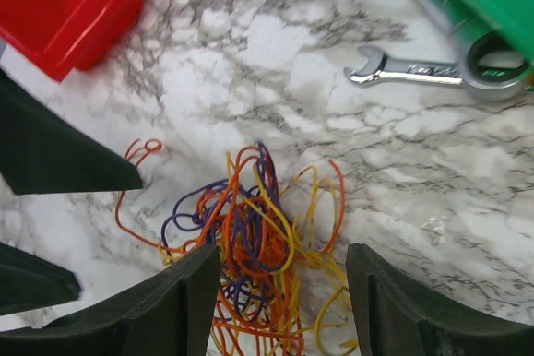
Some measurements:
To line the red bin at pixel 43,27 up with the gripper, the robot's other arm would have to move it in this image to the right.
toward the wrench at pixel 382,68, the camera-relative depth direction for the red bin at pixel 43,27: closer
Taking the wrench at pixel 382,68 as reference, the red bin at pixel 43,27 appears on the left side in the photo.
